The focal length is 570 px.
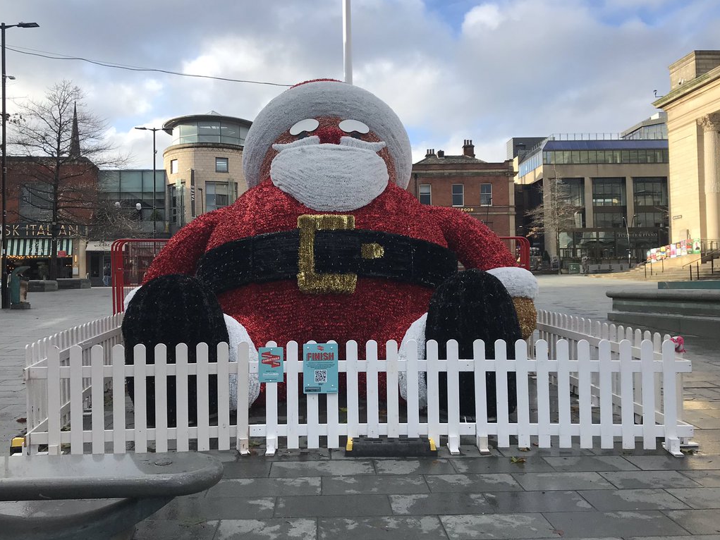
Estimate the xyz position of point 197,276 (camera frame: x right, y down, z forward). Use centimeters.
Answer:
(-155, 6, 545)

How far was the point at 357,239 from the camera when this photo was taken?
5036 mm

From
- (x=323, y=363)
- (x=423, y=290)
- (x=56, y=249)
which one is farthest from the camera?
(x=56, y=249)

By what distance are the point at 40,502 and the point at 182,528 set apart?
32.8 inches

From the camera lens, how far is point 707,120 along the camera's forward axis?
3388 centimetres

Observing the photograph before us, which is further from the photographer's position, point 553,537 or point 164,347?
point 164,347

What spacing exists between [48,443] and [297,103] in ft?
12.4

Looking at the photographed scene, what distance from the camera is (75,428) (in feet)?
13.5

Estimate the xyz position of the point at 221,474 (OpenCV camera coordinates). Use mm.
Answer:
(-690, 1016, 2852)

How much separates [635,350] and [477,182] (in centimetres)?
4698

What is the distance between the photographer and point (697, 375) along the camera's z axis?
7482 mm

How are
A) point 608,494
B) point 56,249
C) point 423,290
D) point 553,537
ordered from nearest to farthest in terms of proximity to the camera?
point 553,537, point 608,494, point 423,290, point 56,249

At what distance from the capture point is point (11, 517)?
9.24 ft

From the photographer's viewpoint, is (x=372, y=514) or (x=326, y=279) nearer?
(x=372, y=514)

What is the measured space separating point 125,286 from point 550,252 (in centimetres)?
5804

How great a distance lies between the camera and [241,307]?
16.9 ft

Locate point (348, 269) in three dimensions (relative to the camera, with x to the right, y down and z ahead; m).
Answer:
(-0.11, 0.00, 4.99)

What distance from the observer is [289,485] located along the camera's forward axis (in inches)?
142

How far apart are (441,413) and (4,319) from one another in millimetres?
15171

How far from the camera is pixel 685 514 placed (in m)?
3.20

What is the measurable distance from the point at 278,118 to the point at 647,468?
4441 millimetres

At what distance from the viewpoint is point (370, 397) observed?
167 inches
